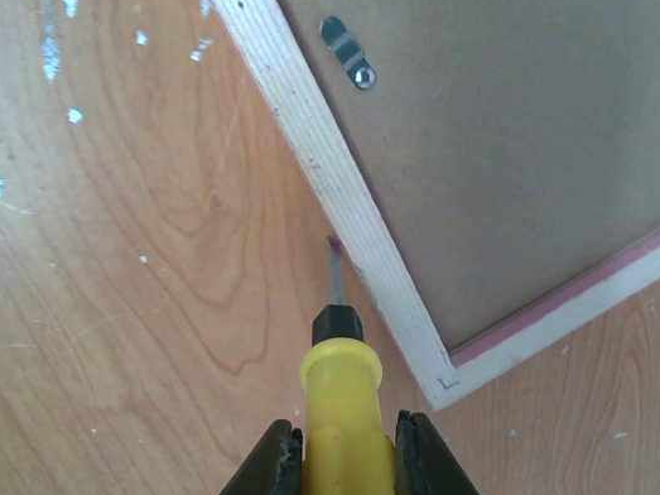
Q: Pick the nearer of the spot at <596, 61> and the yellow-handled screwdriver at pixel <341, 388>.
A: the yellow-handled screwdriver at pixel <341, 388>
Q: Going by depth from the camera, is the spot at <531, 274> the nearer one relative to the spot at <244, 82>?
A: no
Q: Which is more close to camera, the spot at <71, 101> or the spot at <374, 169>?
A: the spot at <71, 101>
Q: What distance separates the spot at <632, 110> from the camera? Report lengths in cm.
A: 18.8 cm
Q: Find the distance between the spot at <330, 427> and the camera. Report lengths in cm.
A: 8.4 cm
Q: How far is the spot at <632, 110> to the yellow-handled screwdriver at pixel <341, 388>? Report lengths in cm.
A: 16.7 cm
